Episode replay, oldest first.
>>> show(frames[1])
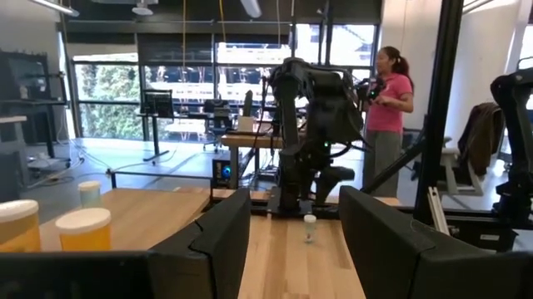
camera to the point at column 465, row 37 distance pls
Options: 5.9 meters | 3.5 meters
3.5 meters
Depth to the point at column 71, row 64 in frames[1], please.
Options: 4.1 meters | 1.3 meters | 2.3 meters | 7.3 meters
4.1 meters
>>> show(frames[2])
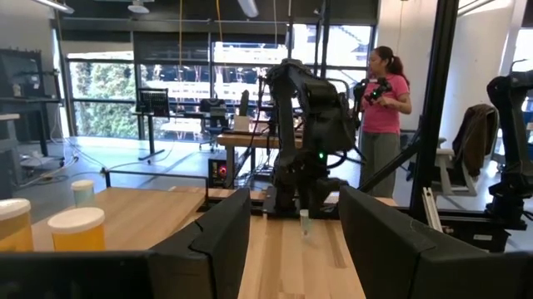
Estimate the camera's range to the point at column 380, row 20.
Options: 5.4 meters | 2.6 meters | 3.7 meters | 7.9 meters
3.7 meters
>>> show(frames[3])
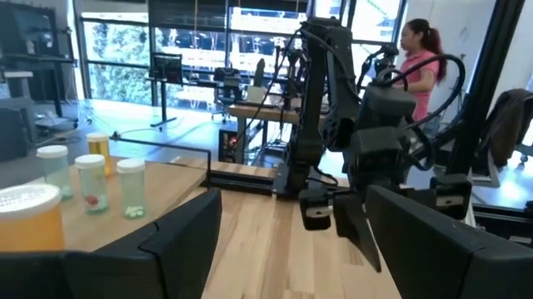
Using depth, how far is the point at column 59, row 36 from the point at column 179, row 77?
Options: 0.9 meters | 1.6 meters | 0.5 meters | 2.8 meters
1.6 meters
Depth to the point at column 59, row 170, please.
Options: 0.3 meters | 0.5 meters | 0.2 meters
0.3 meters
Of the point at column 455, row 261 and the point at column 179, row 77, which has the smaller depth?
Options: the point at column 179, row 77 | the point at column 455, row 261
the point at column 455, row 261
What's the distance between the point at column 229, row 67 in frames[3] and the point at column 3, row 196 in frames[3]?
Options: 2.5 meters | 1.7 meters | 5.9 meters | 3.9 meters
3.9 meters
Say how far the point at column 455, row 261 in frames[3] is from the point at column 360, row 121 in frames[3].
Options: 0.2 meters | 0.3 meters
0.3 meters
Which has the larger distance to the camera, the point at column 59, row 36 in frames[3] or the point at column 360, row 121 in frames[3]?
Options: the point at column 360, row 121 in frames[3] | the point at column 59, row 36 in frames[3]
the point at column 59, row 36 in frames[3]
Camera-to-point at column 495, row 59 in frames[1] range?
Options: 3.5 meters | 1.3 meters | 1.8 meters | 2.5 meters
3.5 meters
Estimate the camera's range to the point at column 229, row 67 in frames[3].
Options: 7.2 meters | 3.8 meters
3.8 meters
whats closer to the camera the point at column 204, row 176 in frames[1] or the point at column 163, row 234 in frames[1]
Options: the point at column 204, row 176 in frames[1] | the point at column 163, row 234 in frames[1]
the point at column 163, row 234 in frames[1]
